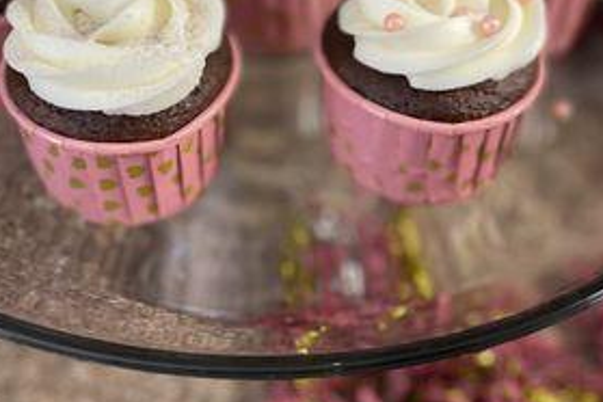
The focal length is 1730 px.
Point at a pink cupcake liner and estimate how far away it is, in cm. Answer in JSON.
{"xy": [128, 163], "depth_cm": 50.9}
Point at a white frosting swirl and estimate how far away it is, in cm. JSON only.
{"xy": [117, 33], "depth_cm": 50.7}
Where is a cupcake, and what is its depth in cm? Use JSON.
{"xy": [122, 83], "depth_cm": 49.6}
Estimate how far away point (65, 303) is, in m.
0.50
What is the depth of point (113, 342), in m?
0.48
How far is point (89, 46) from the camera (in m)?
0.50
